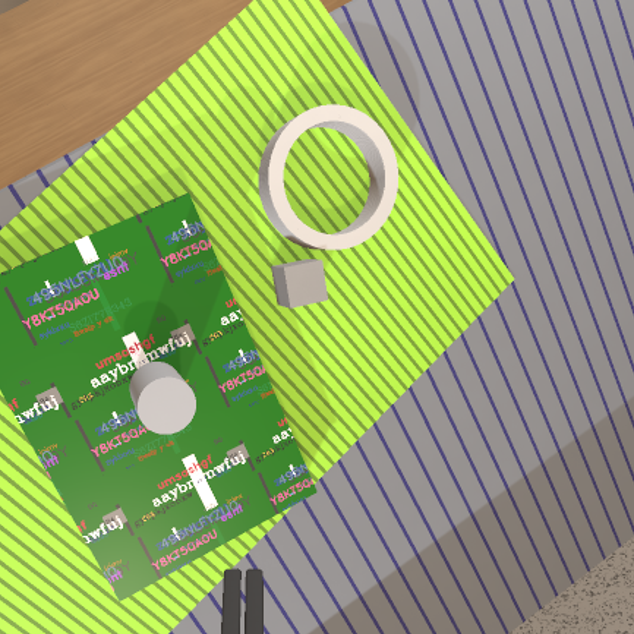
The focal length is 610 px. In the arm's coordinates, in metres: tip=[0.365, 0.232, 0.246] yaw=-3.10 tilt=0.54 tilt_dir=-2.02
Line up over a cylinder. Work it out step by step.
Cylinder: pixel (161, 398)
Spot straight below the gripper: (120, 341)
Offset right in the picture ≈ 0.020 m
Offset up in the picture ≈ -0.027 m
Picture right, in the arm's axes = (cos(yaw), sin(yaw)) = (cos(-3.10), sin(-3.10)) = (-0.999, -0.042)
Picture up, in the arm's axes = (-sin(yaw), cos(yaw)) = (0.042, -0.999)
Move = offset right * picture right + offset up * picture up = 0.020 * (-0.999, -0.042) + (-0.027) * (0.042, -0.999) = (-0.021, 0.026) m
Target = tip + move = (0.365, 0.232) + (-0.021, 0.026) = (0.344, 0.258) m
Distance to move = sqrt((-0.021)^2 + 0.026^2) = 0.033 m
Lined up already (within 0.02 m)? 0.033 >= 0.02, so no
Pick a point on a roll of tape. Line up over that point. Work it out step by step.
Roll of tape: pixel (375, 163)
Spot straight below the gripper: (120, 341)
Offset right in the picture ≈ 0.182 m
Offset up in the picture ≈ 0.124 m
Picture right, in the arm's axes = (cos(yaw), sin(yaw)) = (cos(-3.10), sin(-3.10)) = (-0.999, -0.042)
Picture up, in the arm's axes = (-sin(yaw), cos(yaw)) = (0.042, -0.999)
Move = offset right * picture right + offset up * picture up = 0.182 * (-0.999, -0.042) + 0.124 * (0.042, -0.999) = (-0.177, -0.132) m
Target = tip + move = (0.365, 0.232) + (-0.177, -0.132) = (0.188, 0.100) m
Distance to move = sqrt((-0.177)^2 + (-0.132)^2) = 0.221 m
Lined up already (within 0.02 m)? 0.221 >= 0.02, so no
